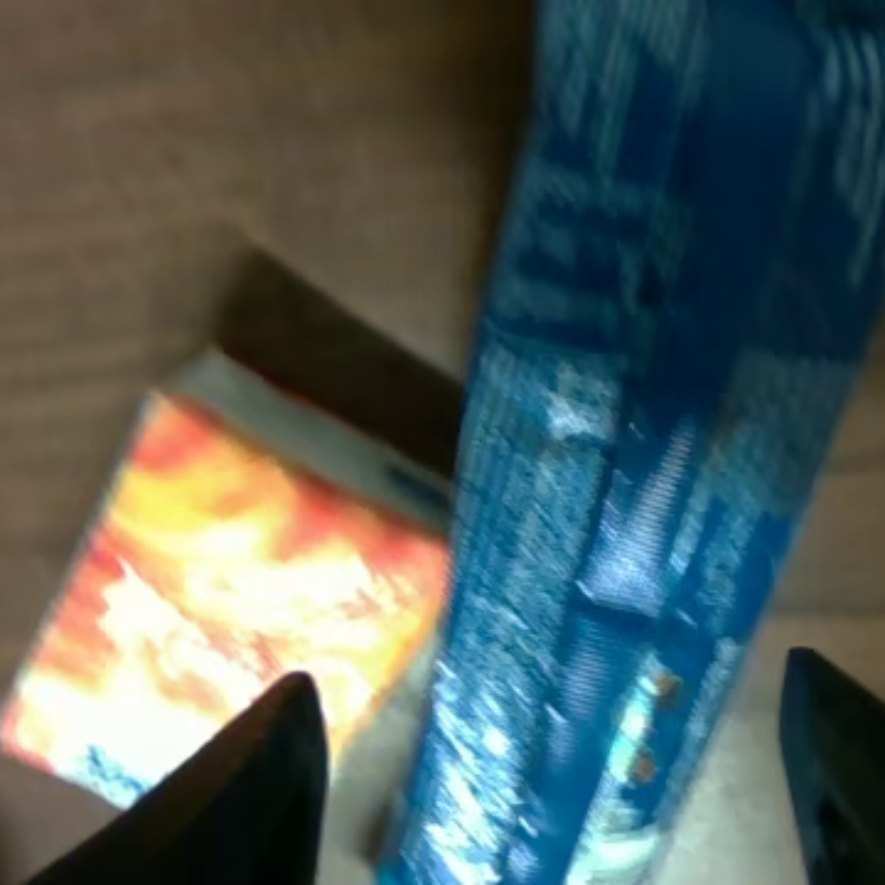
Give a pixel on the orange packet, and its distance along the optical axis in metres.
232,615, 0.124 metres
